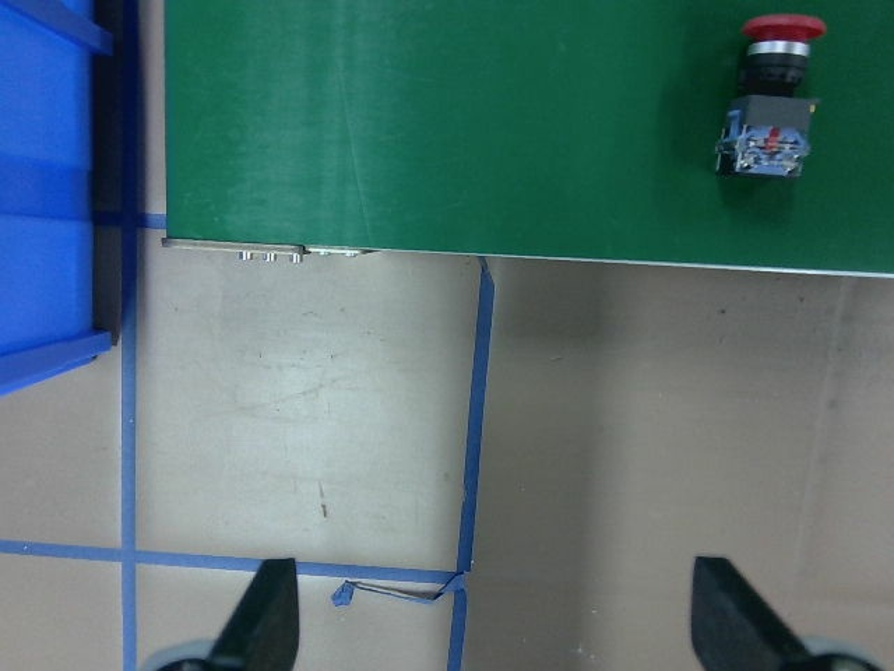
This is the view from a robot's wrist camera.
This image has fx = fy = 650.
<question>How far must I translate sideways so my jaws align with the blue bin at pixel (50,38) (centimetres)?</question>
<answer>Left 24 cm.</answer>
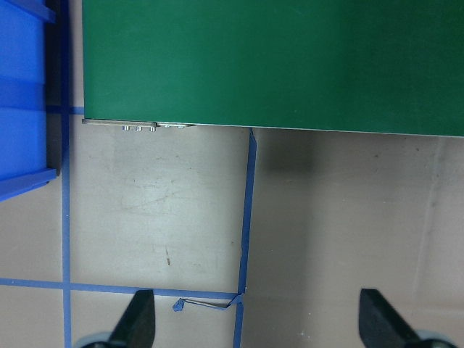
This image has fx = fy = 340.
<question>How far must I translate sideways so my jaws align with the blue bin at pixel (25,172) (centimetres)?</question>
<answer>Left 25 cm.</answer>
